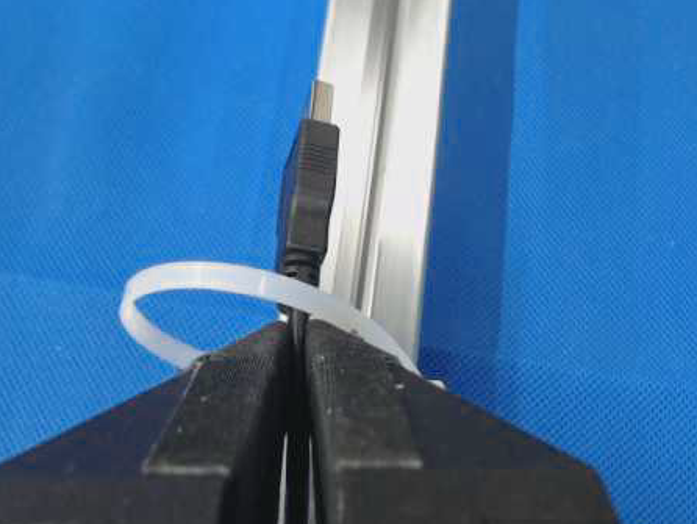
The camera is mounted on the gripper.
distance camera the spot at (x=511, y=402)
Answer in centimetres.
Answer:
About 23 cm.
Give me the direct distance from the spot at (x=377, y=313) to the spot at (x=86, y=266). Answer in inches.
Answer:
About 3 in.
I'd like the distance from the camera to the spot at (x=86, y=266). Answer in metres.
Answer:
About 0.24 m.
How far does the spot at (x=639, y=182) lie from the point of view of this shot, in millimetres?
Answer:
About 265 mm.
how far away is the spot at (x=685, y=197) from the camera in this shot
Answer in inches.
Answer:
About 10 in.
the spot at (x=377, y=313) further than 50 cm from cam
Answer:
No.
